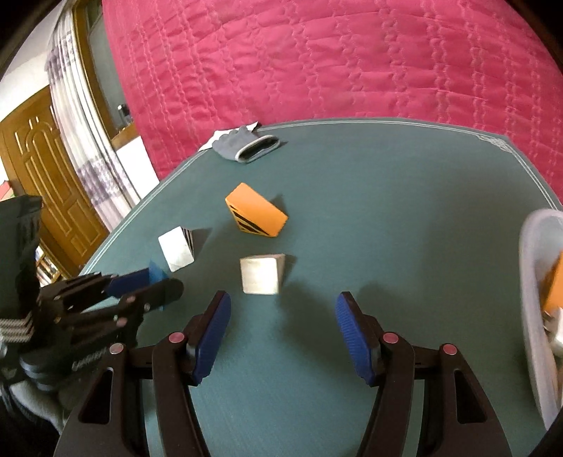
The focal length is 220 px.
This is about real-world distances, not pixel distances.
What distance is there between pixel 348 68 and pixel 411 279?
451mm

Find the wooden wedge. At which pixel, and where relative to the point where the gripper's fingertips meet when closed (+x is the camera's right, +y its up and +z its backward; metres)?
[260, 274], offset (-0.017, 0.009, -0.031)

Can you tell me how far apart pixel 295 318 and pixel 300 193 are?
15.0 cm

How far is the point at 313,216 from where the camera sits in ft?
0.701

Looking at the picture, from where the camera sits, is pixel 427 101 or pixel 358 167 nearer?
pixel 358 167

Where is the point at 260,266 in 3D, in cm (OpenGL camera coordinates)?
(-1.6, -2.1, -16.0)

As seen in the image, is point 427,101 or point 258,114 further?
point 258,114

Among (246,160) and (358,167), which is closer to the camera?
(358,167)

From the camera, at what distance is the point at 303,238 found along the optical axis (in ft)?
0.643

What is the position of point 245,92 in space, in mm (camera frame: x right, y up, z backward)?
(-94, 375, -461)

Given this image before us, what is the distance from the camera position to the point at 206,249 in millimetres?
218

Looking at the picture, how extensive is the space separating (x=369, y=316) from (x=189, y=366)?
0.256ft

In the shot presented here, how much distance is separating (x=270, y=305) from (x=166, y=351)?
0.098 metres

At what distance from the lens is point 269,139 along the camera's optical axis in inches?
13.86

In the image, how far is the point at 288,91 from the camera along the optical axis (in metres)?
0.430

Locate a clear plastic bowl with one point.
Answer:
[531,281]

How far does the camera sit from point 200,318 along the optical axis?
8.7 centimetres

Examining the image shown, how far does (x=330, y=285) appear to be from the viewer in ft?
0.507

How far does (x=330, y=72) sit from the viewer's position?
1.202 feet
